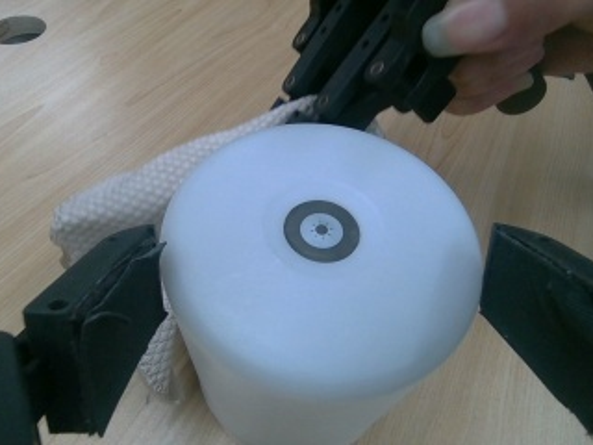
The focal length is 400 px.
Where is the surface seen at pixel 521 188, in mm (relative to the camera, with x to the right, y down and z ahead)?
(159, -24, 290)

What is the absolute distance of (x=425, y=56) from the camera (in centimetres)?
13.1

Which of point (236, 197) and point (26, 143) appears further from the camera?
point (26, 143)

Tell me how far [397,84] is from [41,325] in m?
0.118

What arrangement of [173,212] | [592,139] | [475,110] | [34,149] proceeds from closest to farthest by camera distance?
[173,212] → [475,110] → [34,149] → [592,139]

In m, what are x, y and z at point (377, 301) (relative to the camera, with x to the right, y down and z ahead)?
(0.018, 0.018, 0.093)

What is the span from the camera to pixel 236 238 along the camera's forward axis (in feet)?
0.325

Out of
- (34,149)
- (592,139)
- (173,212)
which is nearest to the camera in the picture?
(173,212)

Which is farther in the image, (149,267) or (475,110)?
(475,110)

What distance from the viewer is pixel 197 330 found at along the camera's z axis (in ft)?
0.293

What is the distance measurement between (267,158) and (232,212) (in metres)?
0.021

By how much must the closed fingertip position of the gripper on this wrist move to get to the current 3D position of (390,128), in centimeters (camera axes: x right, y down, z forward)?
(6.8, -8.0, 20.1)

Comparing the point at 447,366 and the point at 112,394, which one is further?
the point at 447,366

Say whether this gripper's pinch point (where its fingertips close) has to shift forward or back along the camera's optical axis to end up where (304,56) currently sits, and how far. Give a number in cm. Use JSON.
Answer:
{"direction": "forward", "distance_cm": 4.8}

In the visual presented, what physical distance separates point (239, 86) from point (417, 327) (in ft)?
0.933

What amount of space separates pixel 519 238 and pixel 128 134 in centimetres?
27.0

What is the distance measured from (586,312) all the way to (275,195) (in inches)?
2.76

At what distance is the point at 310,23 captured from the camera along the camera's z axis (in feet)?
0.548

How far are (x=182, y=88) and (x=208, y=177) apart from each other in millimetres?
256

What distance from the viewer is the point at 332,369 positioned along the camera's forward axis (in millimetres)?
83

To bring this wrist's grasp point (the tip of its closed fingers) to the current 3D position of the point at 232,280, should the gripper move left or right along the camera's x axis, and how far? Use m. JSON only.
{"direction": "left", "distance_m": 0.019}

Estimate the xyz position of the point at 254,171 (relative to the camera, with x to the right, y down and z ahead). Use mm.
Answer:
(-11, -14, 108)

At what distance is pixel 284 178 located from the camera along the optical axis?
0.365 ft

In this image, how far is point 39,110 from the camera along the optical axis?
0.292m

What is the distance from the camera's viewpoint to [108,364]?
6.8cm

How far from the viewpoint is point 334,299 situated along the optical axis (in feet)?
0.301

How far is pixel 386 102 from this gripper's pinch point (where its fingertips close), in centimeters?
6.0
